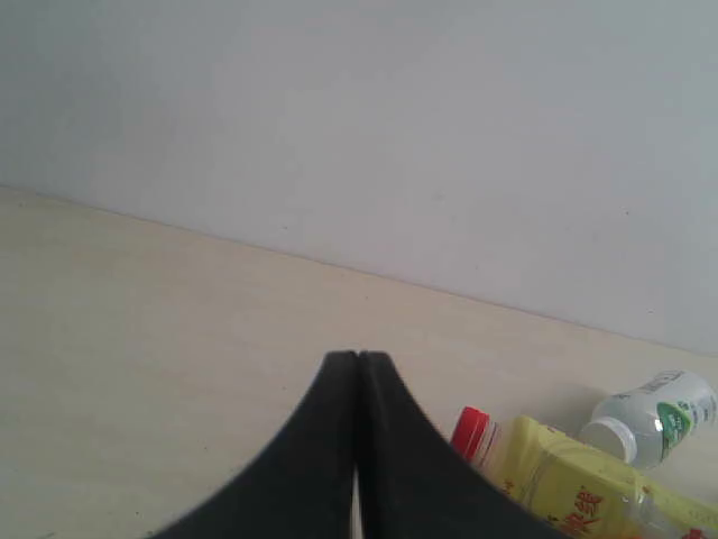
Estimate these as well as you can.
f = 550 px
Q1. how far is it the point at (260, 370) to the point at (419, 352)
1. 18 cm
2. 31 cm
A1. 1. 18 cm

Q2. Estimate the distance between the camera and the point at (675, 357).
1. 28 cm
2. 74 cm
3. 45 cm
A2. 2. 74 cm

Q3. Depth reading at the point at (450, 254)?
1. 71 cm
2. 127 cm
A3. 1. 71 cm

